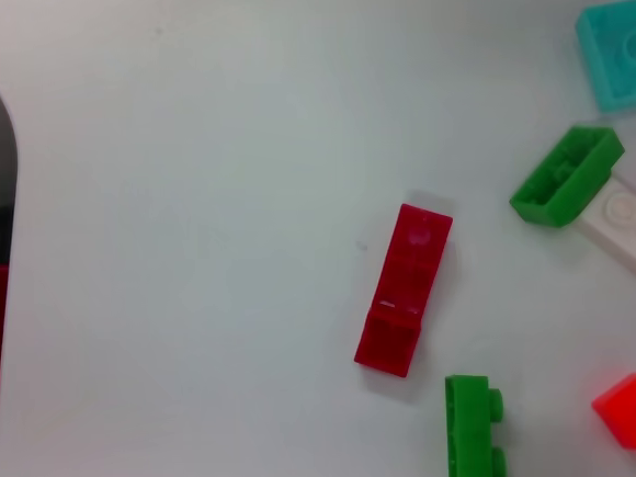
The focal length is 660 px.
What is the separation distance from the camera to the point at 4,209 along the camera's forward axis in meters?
1.021

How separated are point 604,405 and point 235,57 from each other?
6.11 inches

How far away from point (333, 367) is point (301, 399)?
0.044ft

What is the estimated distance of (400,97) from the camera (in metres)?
0.216

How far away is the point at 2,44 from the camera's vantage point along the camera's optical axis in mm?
227

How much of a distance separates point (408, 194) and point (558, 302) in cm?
5.5

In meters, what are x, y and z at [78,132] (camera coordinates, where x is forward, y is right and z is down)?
(0.218, -0.078, -0.035)

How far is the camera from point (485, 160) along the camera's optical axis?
0.210 meters

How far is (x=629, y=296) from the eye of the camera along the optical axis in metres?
0.198

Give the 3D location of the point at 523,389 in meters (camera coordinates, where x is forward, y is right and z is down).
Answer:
(0.193, 0.060, 0.044)

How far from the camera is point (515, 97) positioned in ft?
0.702

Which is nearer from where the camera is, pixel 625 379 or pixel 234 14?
pixel 625 379

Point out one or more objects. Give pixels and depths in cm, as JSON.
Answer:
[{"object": "teal block", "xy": [627, 38], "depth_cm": 20.5}, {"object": "dark red block", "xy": [405, 288], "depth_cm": 19.4}]

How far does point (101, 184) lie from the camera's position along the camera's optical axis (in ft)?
0.701

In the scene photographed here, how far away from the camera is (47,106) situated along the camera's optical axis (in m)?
0.221

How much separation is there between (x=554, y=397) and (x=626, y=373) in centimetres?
2.2

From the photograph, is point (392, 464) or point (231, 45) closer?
point (392, 464)
